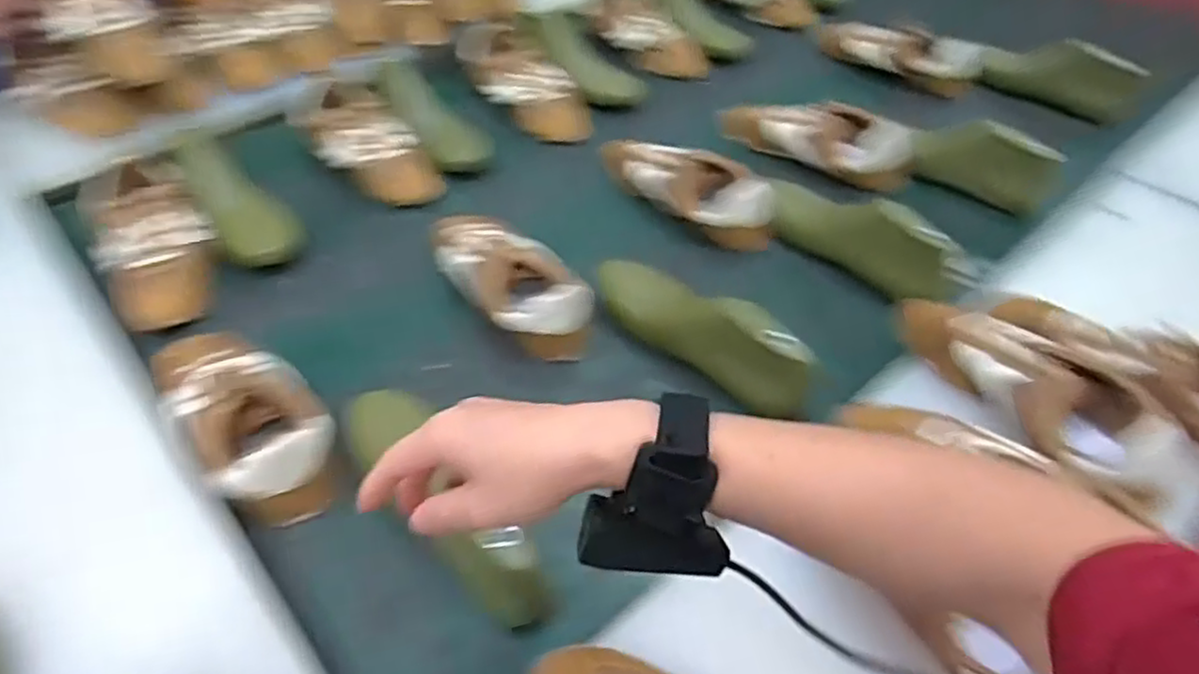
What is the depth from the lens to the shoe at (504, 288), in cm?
76.5
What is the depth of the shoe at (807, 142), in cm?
95.7
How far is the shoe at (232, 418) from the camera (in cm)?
63.3
